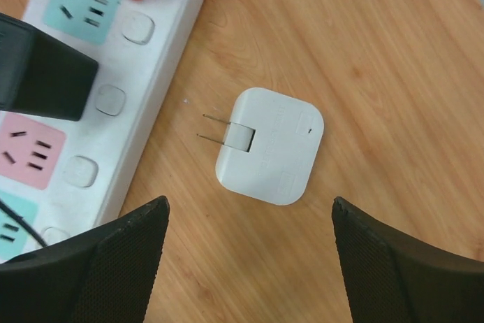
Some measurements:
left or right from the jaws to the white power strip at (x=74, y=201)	left
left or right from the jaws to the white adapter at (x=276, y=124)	right
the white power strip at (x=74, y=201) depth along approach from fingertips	0.7 cm
